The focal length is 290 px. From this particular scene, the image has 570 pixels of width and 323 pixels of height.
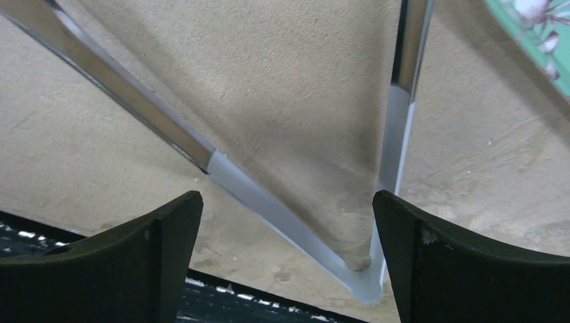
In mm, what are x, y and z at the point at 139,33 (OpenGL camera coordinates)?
(-62, 54, -119)

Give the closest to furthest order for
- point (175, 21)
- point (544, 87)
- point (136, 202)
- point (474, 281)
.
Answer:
point (474, 281)
point (175, 21)
point (544, 87)
point (136, 202)

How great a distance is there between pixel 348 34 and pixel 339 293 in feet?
0.62

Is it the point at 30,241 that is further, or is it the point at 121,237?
the point at 30,241

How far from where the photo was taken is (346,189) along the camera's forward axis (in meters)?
0.17

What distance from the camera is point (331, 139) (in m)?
0.15

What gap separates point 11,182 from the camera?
0.512 ft

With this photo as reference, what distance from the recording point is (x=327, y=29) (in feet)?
0.40

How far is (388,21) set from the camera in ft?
0.40

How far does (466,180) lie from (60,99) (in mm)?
218

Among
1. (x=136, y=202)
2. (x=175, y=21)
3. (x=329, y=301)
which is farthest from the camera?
(x=329, y=301)

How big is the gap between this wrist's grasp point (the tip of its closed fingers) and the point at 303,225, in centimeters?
4.3

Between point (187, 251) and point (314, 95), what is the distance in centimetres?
9.2

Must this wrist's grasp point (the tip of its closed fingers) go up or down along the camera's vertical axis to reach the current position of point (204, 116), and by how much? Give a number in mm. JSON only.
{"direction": "up", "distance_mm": 39}

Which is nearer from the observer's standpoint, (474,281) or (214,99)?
(474,281)

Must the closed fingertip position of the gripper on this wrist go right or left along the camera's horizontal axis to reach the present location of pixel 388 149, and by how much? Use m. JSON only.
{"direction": "right", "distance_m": 0.053}

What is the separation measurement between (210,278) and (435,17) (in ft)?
0.69

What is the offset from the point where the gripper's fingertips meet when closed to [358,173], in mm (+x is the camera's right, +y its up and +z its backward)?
(40, 11, -15)

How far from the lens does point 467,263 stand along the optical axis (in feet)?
0.23

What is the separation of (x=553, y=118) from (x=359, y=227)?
0.12m

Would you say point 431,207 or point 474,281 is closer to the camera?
point 474,281

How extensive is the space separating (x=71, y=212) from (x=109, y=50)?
10.5 centimetres

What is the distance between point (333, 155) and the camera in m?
0.16

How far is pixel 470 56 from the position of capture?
0.13m

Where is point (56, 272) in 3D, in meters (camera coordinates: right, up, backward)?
(-0.046, -0.021, -0.057)

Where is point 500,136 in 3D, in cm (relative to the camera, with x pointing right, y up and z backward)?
(11.3, 1.5, -15.5)

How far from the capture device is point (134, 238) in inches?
3.36
